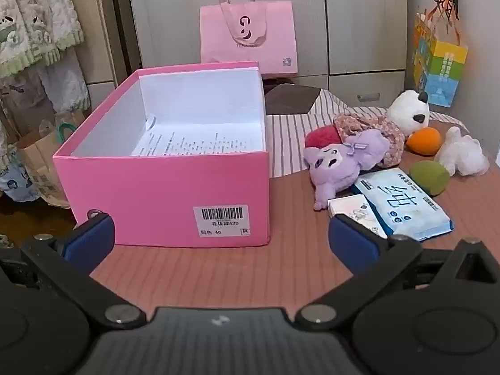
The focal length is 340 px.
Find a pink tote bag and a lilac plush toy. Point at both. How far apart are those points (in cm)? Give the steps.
Pink tote bag: pixel (253, 30), depth ≈ 106.0 cm
Lilac plush toy: pixel (335, 166), depth ≈ 36.6 cm
Difference across the image ≈ 38.8 cm
Depth difference = 106.0 - 36.6 = 69.4 cm
Total distance = sqrt(difference across the image^2 + depth difference^2) = sqrt(38.8^2 + 69.4^2) = 79.5 cm
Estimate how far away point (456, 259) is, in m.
0.070
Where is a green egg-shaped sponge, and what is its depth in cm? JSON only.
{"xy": [429, 176], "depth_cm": 33.7}
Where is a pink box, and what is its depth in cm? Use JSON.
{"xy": [173, 184], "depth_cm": 28.9}
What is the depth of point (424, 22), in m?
0.836
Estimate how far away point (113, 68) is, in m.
1.360
